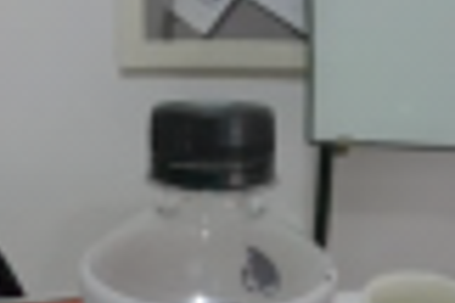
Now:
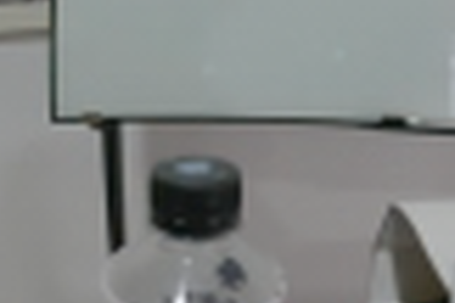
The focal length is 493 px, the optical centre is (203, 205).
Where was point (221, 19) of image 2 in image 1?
[444, 65]
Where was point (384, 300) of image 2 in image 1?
out of view
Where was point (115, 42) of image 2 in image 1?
[364, 77]
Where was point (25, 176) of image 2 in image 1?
hidden
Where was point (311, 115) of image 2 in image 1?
out of view
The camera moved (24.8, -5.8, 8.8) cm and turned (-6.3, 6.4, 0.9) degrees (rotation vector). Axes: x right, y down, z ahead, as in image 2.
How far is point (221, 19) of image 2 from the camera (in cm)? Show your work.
Match in image 1: (444, 65)
Lens distortion: too large to triangulate
Depth by eye ≈ 53.8 cm
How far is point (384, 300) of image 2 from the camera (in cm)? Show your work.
Match in image 1: out of view, so can't triangulate
Depth by eye ≈ 41.9 cm
